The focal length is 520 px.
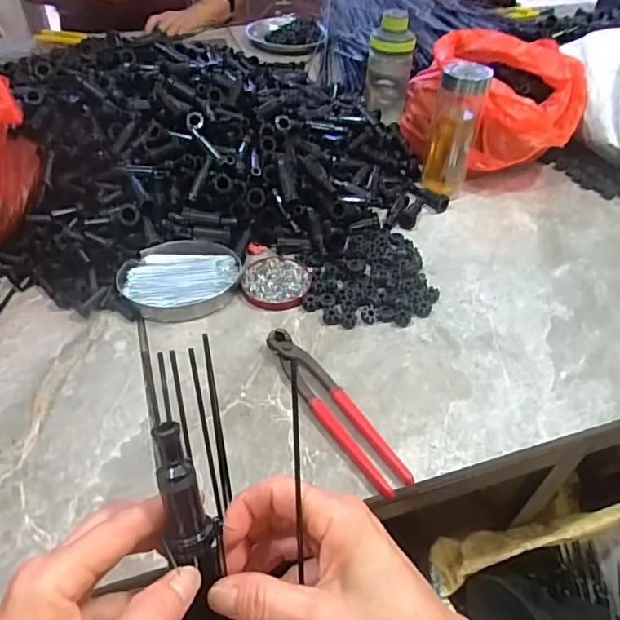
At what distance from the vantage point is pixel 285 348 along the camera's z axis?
0.533m

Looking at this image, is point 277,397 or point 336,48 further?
point 336,48

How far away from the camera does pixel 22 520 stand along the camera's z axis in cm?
41.4

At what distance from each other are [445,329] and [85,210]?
451 mm

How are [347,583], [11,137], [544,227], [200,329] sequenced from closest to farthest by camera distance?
[347,583] < [200,329] < [11,137] < [544,227]

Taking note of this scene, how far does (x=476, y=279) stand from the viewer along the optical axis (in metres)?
0.641

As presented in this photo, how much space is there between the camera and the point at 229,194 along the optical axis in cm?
65.0

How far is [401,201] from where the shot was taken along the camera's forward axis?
0.732 meters

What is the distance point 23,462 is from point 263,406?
211 mm

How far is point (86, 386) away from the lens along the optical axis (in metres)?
0.507

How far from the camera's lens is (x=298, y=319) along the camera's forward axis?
58.3 centimetres

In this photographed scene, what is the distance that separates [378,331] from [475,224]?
257 mm

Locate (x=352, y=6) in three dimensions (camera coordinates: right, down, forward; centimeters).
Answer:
(9.8, -70.6, 121.8)

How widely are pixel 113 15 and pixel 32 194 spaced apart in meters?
0.873

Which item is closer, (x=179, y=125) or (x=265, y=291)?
(x=265, y=291)

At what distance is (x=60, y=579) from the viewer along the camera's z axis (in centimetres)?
22.7

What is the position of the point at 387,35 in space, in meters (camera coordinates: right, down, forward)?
(0.117, -0.414, 0.790)

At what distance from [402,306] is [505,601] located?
13.99 inches

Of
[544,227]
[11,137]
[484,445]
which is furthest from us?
[544,227]

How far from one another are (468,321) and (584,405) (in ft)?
0.474

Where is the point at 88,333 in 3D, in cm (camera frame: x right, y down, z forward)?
(-23.5, 2.5, 55.7)

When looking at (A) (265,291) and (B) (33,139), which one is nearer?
(A) (265,291)

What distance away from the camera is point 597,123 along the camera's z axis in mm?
808
